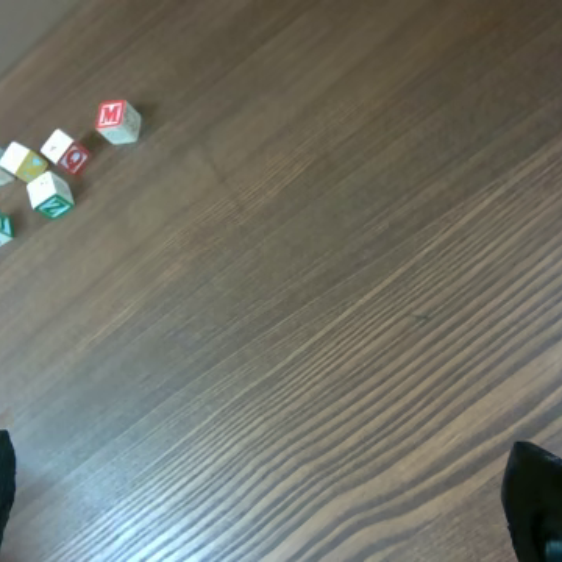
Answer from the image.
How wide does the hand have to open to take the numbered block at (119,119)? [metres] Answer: about 0.044m
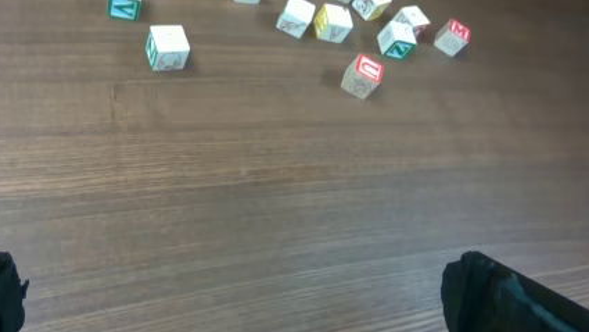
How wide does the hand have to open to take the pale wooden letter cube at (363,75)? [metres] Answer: about 0.037m
